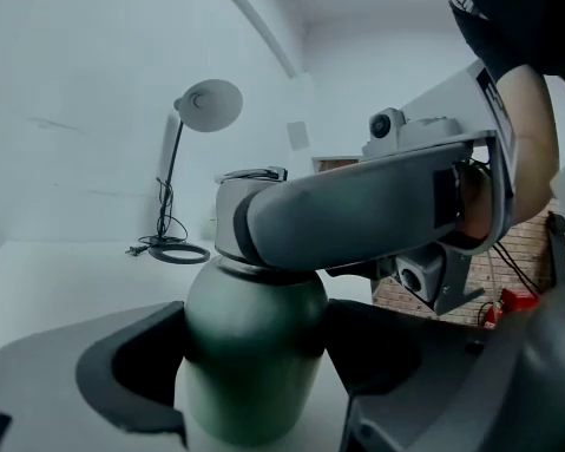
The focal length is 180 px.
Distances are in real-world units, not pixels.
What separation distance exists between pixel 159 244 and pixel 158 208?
0.545 feet

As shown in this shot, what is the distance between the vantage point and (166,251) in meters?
0.403

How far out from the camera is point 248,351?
2.98 inches

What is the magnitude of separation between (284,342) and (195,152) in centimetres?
70.1

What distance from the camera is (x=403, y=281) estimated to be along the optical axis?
120mm

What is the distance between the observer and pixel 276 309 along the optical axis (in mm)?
80

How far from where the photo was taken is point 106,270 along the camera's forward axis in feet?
0.715

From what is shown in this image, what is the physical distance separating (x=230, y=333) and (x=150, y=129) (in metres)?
0.623

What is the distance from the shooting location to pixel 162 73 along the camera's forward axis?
39.6 centimetres

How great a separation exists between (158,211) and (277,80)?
1.293m

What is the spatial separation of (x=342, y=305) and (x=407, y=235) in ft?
0.241

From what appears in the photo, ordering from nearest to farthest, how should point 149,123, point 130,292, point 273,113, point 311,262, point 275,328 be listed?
point 311,262
point 275,328
point 130,292
point 149,123
point 273,113

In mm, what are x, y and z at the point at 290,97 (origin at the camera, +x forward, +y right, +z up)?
(1347, 99, 1121)

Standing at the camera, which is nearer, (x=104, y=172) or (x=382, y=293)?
(x=104, y=172)

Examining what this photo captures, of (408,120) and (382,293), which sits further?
(382,293)

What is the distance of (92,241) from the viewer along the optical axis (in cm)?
31.3

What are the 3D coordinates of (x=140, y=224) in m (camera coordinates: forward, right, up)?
(0.441, -0.428, -0.001)

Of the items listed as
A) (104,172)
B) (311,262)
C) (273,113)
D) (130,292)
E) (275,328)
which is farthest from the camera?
(273,113)

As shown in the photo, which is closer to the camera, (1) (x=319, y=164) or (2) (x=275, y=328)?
(2) (x=275, y=328)

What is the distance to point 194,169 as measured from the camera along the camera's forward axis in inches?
23.68

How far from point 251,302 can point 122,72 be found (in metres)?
0.682

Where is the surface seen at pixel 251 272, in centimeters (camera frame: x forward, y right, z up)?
(8.5, -1.5, -2.3)

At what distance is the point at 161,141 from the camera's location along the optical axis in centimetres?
46.0
